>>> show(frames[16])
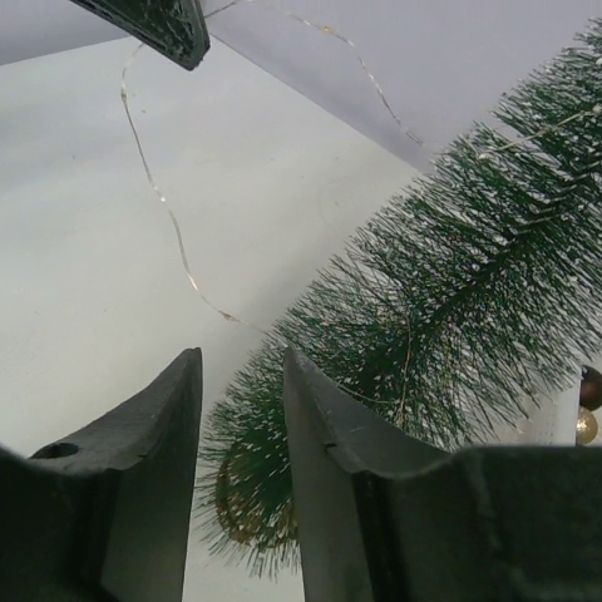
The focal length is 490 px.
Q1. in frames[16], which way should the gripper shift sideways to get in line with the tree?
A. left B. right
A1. B

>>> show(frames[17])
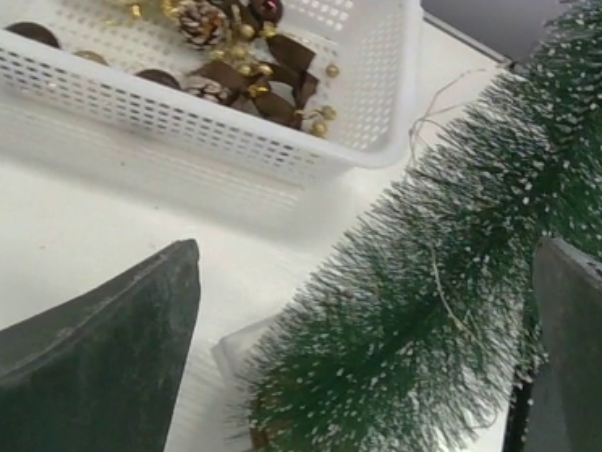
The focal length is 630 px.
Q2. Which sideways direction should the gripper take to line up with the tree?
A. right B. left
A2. A

